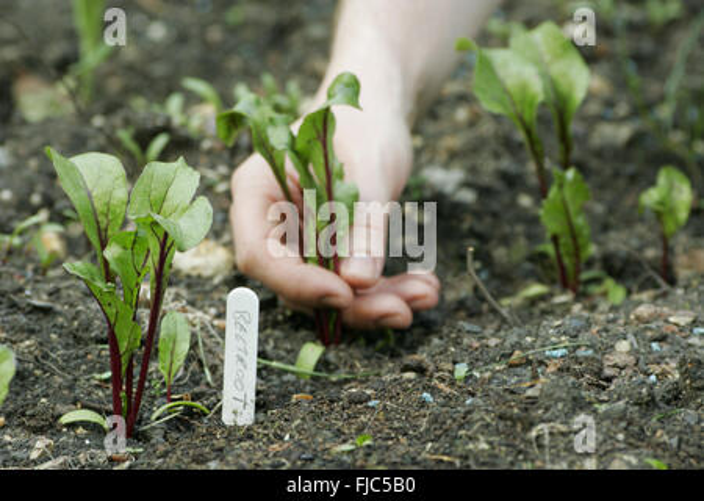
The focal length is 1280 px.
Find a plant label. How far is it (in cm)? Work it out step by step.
Pixel: (240, 357)
Endpoints: (238, 425), (243, 287)
Apparent span = √((243 − 238)² + (425 − 287)²) = 138 px
True span ≈ 6.9 cm
Depth = focal length × true span / apparent span = 1280 × 6.9 / 138 = 64.0 cm
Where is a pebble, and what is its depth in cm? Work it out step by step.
Pixel: (205, 260)
Endpoints: (174, 262), (233, 259)
Apparent span = √((233 − 174)² + (262 − 259)²) = 59 px
True span ≈ 3.8 cm
Depth = focal length × true span / apparent span = 1280 × 3.8 / 59 = 82.4 cm
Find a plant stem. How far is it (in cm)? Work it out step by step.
Pixel: (149, 334)
Endpoints: (130, 436), (166, 235)
Apparent span = √((166 − 130)² + (436 − 235)²) = 204 px
True span ≈ 10.0 cm
Depth = focal length × true span / apparent span = 1280 × 10.0 / 204 = 62.7 cm
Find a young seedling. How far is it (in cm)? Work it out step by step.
Pixel: (132, 255)
Endpoints: (116, 158), (132, 434)
Apparent span = √((132 − 116)² + (434 − 158)²) = 276 px
True span ≈ 13.2 cm
Depth = focal length × true span / apparent span = 1280 × 13.2 / 276 = 61.2 cm
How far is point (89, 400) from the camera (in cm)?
66.8
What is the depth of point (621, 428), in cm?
60.0
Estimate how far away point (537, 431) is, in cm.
59.9
